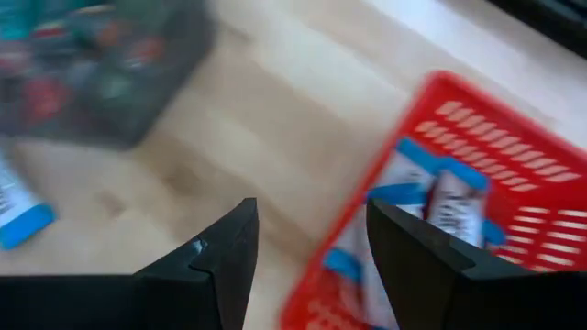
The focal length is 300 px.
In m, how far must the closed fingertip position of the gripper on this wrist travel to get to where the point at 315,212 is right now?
0.089

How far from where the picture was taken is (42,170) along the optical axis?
203 millimetres

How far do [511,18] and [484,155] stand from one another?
11.7 centimetres

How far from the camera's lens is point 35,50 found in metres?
0.196

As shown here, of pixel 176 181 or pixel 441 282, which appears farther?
pixel 176 181

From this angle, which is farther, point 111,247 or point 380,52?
point 380,52

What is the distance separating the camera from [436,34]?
8.52 inches

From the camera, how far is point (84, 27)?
0.199m

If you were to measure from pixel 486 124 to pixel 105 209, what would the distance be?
239 mm

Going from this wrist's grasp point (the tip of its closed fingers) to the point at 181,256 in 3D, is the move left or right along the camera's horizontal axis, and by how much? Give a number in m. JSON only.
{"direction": "left", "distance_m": 0.034}

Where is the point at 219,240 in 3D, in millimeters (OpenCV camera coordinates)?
(-17, 19, 71)

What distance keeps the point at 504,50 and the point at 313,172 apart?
165 millimetres

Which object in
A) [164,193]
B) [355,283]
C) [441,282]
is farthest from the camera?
[164,193]

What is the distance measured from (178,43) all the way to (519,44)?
9.55 inches

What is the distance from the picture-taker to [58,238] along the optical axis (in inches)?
7.69

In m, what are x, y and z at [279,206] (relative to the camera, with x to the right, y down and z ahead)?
(-0.008, 0.030, 0.198)

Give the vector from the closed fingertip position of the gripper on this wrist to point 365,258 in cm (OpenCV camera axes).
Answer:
(3.2, 3.7, 6.3)

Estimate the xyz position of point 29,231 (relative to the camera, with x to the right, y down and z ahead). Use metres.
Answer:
(-0.168, 0.045, 0.190)

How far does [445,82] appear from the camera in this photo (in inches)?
5.96

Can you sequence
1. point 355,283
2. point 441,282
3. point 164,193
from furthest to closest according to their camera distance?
point 164,193 > point 355,283 > point 441,282

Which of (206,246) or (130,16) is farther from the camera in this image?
(130,16)

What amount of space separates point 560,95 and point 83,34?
0.331m

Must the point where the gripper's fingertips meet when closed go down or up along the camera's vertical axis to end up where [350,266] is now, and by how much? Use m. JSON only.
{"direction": "down", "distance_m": 0.044}

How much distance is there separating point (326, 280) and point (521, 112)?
177 millimetres

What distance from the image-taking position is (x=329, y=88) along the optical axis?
211mm

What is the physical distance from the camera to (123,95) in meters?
0.190

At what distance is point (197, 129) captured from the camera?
20.7 cm
